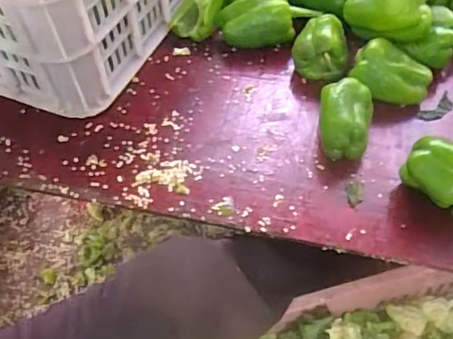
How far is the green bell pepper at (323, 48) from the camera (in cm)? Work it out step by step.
Endpoints: (320, 14), (320, 82)
Actual size ≈ 9.2 cm
Size in pixels = 82 - 14 = 68 px
Focal length ≈ 510 px
Distance from the camera = focal length × actual size / size in pixels = 510 × 9.2 / 68 = 69.0 cm
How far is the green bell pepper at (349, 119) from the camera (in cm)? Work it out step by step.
Endpoints: (348, 76), (342, 160)
Actual size ≈ 10.2 cm
Size in pixels = √((348 - 342)² + (160 - 76)²) = 84 px
Distance from the camera = focal length × actual size / size in pixels = 510 × 10.2 / 84 = 61.9 cm
